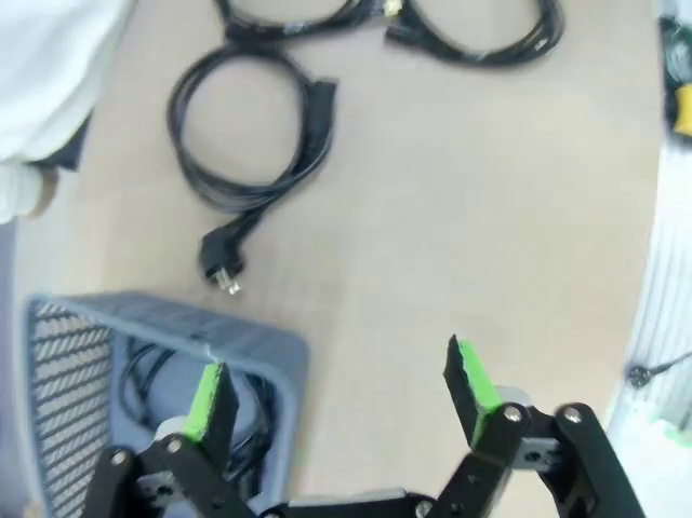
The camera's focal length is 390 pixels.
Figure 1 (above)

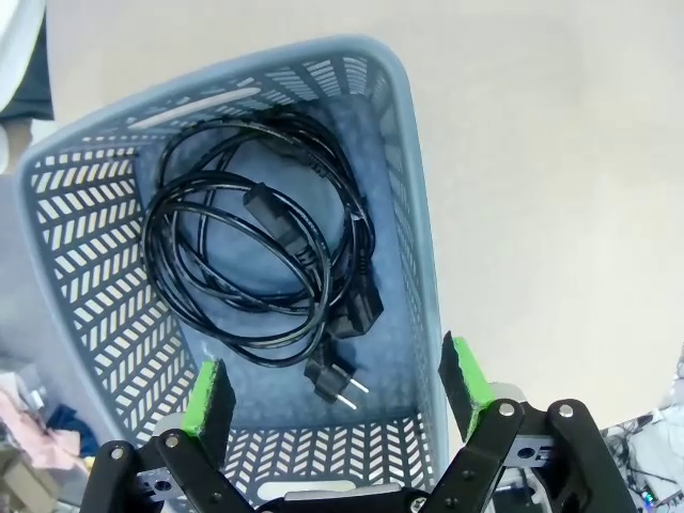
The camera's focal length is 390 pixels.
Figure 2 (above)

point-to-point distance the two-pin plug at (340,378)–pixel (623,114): 0.33 meters
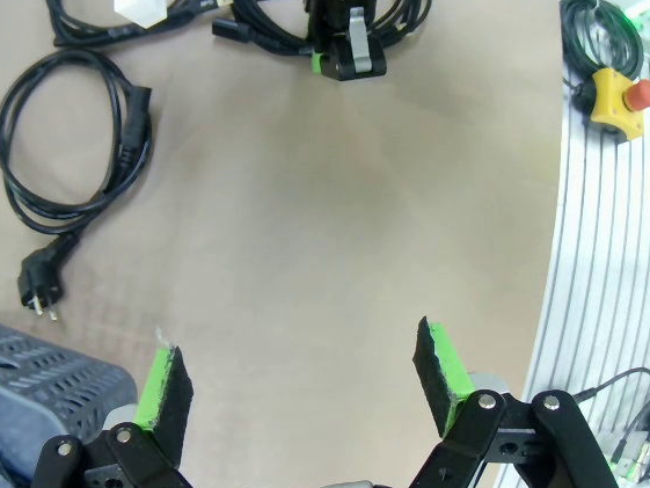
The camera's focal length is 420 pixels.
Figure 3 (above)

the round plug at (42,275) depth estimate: 0.26 meters
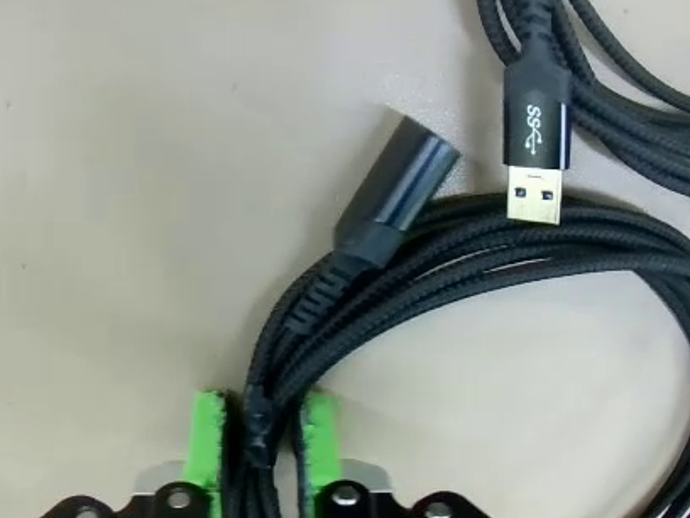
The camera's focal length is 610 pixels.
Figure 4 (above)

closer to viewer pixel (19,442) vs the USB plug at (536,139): the USB plug at (536,139)
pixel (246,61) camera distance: 0.13 meters
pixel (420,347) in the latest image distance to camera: 0.16 meters
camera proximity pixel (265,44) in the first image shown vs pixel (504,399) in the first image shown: pixel (504,399) in the first image shown
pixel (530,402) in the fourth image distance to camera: 0.17 meters
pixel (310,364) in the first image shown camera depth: 0.34 meters
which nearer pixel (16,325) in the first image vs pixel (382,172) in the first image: pixel (382,172) in the first image
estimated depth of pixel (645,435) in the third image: 0.42 meters
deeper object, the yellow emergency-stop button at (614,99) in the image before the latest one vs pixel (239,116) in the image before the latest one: the yellow emergency-stop button at (614,99) in the image before the latest one
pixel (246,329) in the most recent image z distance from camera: 0.15 meters
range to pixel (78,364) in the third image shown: 0.26 meters
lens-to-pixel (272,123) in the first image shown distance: 0.33 meters
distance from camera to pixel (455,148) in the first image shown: 0.32 meters
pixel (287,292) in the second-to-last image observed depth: 0.30 meters
